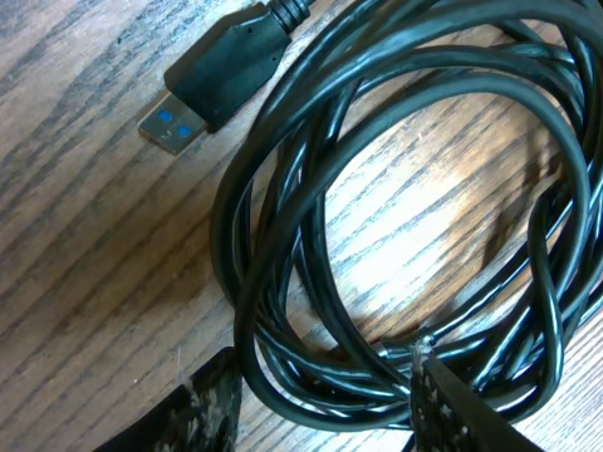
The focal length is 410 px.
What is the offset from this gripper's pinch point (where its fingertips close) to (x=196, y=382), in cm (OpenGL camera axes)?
(-2.6, 0.4, 1.6)

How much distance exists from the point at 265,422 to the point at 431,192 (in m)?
0.090

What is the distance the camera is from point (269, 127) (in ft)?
0.310

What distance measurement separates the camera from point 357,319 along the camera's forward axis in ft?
0.427

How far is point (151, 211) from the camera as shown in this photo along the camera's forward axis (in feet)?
0.370

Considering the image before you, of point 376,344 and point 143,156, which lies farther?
point 376,344

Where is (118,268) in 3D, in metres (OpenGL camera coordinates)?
(-0.049, -0.011, -0.114)

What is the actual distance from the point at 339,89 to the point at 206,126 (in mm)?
38

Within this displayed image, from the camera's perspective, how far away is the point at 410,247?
0.423 feet

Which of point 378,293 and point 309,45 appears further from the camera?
point 378,293

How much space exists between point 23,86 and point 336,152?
7.7 centimetres

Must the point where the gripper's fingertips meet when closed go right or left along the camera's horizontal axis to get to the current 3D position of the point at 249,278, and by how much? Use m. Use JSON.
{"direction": "left", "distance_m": 0.019}

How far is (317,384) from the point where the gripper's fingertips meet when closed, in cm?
3.0

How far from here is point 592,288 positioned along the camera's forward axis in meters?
0.136

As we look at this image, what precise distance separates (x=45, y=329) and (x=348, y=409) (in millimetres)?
87

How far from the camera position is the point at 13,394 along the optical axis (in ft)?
0.378

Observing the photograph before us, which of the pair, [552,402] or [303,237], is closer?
[303,237]

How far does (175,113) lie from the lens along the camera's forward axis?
0.104m

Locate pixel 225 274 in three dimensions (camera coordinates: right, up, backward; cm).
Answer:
(-2.0, -1.3, -10.8)

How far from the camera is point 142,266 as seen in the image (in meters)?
0.115

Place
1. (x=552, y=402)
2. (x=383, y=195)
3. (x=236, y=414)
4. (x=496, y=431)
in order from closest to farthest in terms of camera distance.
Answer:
(x=496, y=431)
(x=236, y=414)
(x=383, y=195)
(x=552, y=402)

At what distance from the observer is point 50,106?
10.4 cm

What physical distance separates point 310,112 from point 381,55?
2.0 cm

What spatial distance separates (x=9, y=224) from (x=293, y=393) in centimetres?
8.7

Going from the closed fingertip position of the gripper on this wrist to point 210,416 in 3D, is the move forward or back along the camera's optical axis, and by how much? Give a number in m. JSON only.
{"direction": "back", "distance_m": 0.018}

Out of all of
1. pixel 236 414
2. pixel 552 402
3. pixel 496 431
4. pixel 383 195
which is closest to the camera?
pixel 496 431

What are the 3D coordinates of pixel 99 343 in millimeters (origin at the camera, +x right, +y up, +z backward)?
(-56, -33, -117)
